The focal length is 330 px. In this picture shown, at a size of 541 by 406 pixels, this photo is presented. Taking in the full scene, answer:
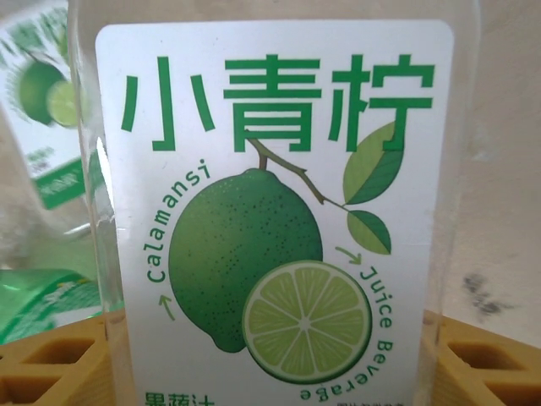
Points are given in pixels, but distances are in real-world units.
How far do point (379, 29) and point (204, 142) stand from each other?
30mm

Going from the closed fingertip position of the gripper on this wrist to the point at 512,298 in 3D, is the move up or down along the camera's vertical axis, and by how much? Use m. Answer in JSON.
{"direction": "down", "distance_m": 0.024}

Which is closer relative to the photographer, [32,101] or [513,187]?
[32,101]

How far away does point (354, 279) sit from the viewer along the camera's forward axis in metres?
0.055

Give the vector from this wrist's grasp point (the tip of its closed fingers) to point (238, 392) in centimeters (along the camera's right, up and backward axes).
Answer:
(-0.6, 0.0, 3.4)

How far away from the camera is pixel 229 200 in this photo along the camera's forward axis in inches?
2.08

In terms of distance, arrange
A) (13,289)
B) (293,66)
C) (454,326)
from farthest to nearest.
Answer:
(13,289) → (454,326) → (293,66)

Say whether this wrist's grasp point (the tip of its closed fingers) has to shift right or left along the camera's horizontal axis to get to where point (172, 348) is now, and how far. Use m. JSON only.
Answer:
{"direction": "left", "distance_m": 0.018}

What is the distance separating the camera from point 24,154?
6.35 inches

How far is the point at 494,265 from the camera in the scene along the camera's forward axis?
0.648 feet

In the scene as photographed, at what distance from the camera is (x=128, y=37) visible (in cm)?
4.9

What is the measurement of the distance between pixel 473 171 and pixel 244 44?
7.72 inches

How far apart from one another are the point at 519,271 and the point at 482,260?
2.3 centimetres

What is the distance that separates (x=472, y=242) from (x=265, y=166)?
19.3 cm

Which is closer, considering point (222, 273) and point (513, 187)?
point (222, 273)

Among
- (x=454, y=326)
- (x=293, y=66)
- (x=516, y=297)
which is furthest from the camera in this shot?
(x=516, y=297)

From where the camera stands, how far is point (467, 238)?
198 mm

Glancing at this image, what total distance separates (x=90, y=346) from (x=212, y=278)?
36 millimetres

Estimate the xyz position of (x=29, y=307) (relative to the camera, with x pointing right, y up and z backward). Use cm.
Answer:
(-10.9, -4.9, -15.1)

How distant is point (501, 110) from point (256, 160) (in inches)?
8.24

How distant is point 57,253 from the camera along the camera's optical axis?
0.664 feet

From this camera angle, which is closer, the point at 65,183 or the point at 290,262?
the point at 290,262

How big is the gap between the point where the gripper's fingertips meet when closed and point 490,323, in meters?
0.173

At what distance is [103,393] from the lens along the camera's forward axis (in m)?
0.061

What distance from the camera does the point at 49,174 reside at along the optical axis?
0.161 meters

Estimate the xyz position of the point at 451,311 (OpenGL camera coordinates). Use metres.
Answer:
(0.110, -0.066, -0.198)

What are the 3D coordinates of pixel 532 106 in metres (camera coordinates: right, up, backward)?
(0.158, 0.057, -0.197)
